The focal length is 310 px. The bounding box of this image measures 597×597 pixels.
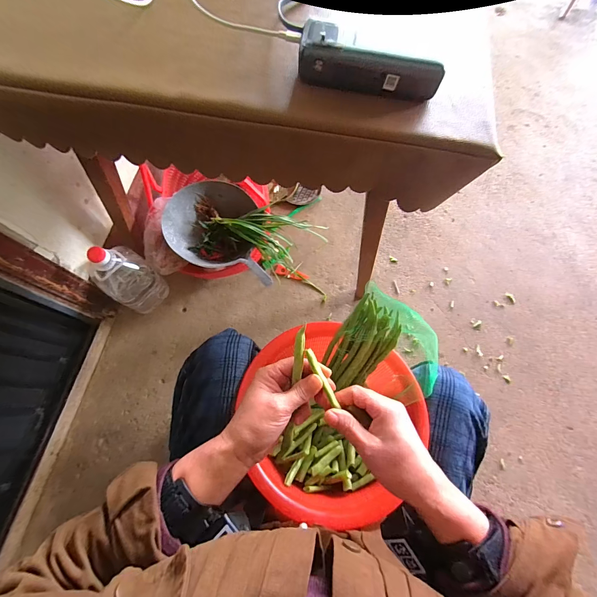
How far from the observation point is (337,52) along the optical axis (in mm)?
329

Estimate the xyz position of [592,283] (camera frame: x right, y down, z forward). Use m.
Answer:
(0.900, -0.045, 0.934)

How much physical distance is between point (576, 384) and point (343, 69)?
3.282 ft

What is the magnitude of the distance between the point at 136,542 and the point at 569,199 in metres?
1.400

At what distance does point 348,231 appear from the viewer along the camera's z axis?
992 millimetres

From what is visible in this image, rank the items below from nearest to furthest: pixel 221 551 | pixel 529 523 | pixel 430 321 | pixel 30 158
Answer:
pixel 221 551
pixel 529 523
pixel 30 158
pixel 430 321

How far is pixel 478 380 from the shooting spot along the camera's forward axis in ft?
2.757

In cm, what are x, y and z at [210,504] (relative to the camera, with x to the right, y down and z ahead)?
(-8.3, 19.2, 28.6)

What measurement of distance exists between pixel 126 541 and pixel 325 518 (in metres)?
0.211

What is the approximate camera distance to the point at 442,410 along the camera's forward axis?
1.339 feet

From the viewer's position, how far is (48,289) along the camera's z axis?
637mm

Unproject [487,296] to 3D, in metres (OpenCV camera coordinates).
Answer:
(0.566, -0.007, 0.916)

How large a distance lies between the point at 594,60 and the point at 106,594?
2078 mm

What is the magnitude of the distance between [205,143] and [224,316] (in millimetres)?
574

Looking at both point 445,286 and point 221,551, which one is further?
point 445,286

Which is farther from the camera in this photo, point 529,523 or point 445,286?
point 445,286

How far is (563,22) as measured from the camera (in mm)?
1331

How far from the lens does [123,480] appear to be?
0.282m

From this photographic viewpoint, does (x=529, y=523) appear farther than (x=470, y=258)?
No

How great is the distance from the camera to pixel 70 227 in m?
0.668

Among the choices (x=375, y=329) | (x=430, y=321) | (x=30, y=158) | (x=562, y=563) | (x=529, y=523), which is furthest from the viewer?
(x=430, y=321)

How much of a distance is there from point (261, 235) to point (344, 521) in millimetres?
590

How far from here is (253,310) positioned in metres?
0.899
